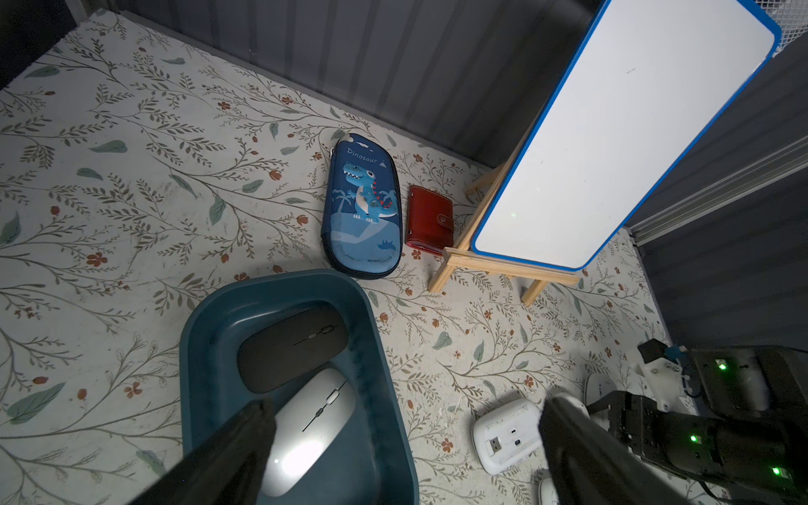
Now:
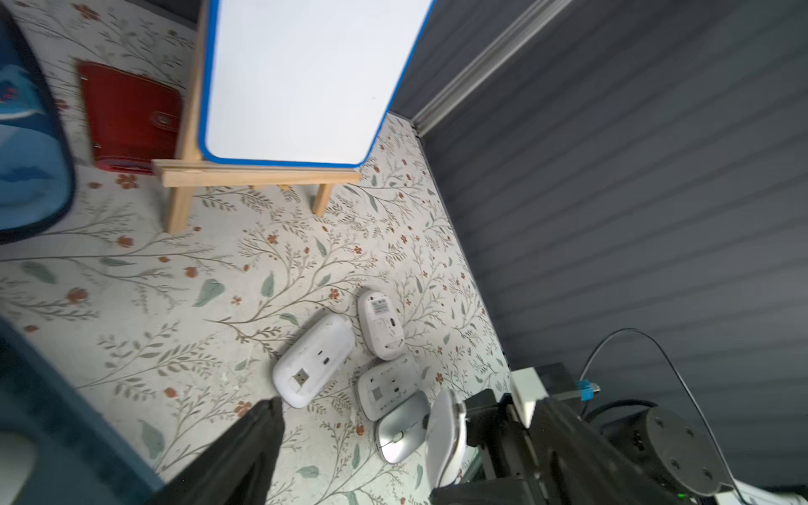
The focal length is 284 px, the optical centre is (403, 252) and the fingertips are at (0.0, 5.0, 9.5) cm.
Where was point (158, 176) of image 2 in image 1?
[445, 257]
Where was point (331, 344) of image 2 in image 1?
[523, 428]
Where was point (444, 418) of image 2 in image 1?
out of view
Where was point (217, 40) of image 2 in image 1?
[509, 181]
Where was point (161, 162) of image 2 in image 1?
[448, 249]
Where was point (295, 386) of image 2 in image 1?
[489, 451]
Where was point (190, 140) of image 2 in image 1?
[467, 237]
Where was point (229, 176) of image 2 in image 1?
[483, 264]
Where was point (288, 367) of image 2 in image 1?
[487, 429]
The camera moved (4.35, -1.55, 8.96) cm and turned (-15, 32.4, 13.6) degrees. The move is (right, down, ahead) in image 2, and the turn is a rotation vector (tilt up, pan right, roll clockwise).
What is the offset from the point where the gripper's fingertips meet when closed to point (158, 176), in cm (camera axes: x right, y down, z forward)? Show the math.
Same point in image 1: (445, 257)
Lens distortion: small
With the camera's turn undone = (445, 257) rotated by (15, -32.4, -13.6) degrees = (266, 187)
Shift in x = 266 - 158 = 108 px
Pixels from centre = 266 - 403 = -137 px
Depth = (focal length * move right - pixels from centre * move ahead) / shift = (284 * 4.35 - (-137) * 8.96) / 108 = (1235.4 - (-1227.52)) / 108 = 2462.92 / 108 = 22.8 cm
Right of the camera ~ -19.7 cm
Down from the camera ~ -5.7 cm
Offset = (right, down, depth) - fingertips = (-19.7, -5.7, 22.8) - (0.0, 5.0, 9.5) = (-19.7, -10.7, 13.3) cm
Between the fingers? no
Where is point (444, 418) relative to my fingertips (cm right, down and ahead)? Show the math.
Same point in image 1: out of view, so can't triangulate
Depth by eye ~ 24.1 cm
Right of the camera ~ 3.5 cm
Down from the camera ~ 13.3 cm
Offset = (right, down, depth) - fingertips = (3.5, 13.3, 24.1) - (0.0, 5.0, 9.5) = (3.5, 8.3, 14.6) cm
Between the fingers? no
